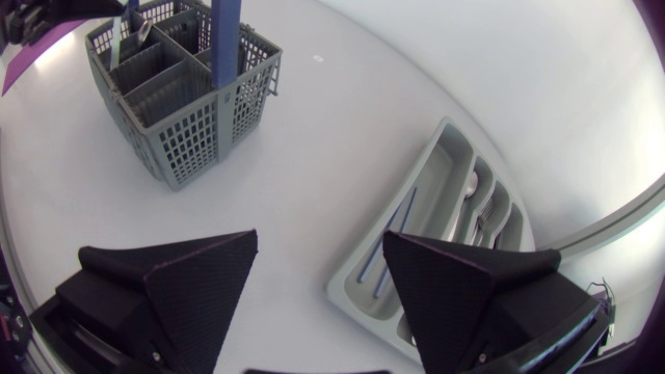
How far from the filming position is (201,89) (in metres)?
0.195

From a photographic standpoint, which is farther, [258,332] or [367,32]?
[367,32]

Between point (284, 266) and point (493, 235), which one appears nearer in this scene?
point (284, 266)

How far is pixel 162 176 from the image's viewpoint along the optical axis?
20.1 cm

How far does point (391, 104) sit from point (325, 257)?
30.9 cm

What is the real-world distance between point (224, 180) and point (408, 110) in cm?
36.3

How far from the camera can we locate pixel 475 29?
407 mm

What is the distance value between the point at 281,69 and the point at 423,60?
414mm

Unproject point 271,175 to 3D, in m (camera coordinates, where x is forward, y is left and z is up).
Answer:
(0.274, 0.060, 0.000)

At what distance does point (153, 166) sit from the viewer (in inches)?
7.23

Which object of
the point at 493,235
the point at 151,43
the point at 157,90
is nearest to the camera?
the point at 157,90

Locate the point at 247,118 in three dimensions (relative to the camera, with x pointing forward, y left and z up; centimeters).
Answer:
(24.9, 8.4, 6.3)

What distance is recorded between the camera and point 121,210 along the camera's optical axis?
187mm

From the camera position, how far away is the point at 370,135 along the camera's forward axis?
362mm

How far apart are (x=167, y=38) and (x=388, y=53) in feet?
1.669

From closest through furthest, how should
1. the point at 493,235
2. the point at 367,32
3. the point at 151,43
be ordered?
the point at 151,43
the point at 493,235
the point at 367,32

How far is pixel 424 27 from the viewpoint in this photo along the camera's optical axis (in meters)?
0.483

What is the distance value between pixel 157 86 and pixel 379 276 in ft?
1.039

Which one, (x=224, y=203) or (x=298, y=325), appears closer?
(x=298, y=325)

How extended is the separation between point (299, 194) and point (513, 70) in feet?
1.964

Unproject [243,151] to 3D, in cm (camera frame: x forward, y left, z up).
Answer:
(27.4, 9.6, 2.9)

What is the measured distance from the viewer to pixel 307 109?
340mm

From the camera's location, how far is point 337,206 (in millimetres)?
286
